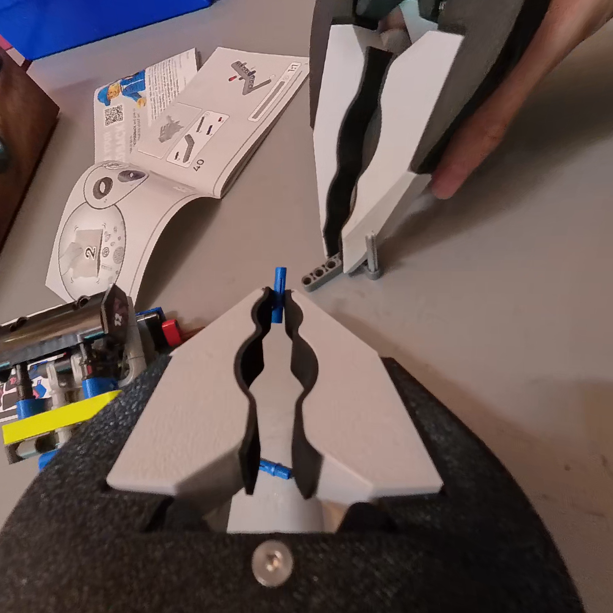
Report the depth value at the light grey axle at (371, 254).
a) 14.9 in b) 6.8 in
b
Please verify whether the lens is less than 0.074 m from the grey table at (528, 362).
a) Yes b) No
b
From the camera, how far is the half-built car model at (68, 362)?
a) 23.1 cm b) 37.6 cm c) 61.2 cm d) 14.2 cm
d
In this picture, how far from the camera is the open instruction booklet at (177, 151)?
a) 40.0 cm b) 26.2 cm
b
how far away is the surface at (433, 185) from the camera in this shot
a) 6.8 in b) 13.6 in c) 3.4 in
a
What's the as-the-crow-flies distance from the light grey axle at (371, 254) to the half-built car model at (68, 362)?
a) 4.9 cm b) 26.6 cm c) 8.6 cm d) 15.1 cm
d
